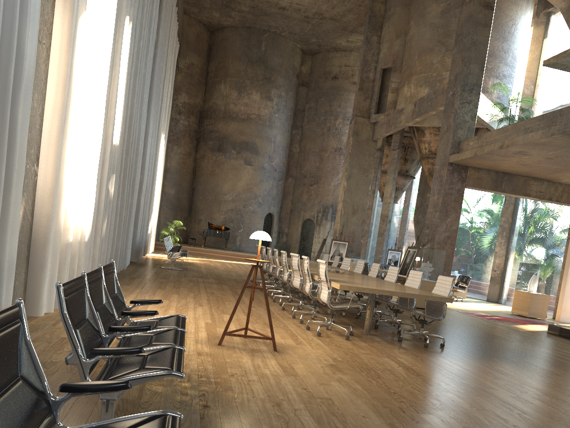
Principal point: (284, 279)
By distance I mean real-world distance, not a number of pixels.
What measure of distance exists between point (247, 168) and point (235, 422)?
2303 cm

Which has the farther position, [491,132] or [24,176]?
[491,132]

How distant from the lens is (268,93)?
25052 mm

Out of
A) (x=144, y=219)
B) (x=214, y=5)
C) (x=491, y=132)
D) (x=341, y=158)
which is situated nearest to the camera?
(x=491, y=132)

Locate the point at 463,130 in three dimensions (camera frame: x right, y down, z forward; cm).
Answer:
(472, -395, 1290)

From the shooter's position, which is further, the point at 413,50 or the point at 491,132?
the point at 413,50

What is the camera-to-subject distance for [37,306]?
16.6ft

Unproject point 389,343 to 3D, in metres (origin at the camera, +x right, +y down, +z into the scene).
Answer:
(1.45, 0.88, 6.82)

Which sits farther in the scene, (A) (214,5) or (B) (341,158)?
(B) (341,158)

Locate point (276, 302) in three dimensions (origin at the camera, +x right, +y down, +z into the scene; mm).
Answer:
(-158, 442, 9550)

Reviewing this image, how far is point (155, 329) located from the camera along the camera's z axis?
3867 mm

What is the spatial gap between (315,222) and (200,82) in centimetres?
947

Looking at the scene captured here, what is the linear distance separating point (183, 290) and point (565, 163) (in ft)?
29.7

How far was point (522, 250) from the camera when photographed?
3637cm

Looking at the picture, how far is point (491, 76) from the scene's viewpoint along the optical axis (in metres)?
15.8

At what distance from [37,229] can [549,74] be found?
25859 mm

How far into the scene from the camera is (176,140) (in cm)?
2479

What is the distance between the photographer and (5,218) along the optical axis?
375cm

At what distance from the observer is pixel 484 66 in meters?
12.8

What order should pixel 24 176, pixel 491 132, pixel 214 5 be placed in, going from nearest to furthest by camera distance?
pixel 24 176 < pixel 491 132 < pixel 214 5

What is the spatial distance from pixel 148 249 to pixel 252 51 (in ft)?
42.6

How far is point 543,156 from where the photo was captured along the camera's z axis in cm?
1090

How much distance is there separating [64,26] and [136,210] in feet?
28.8
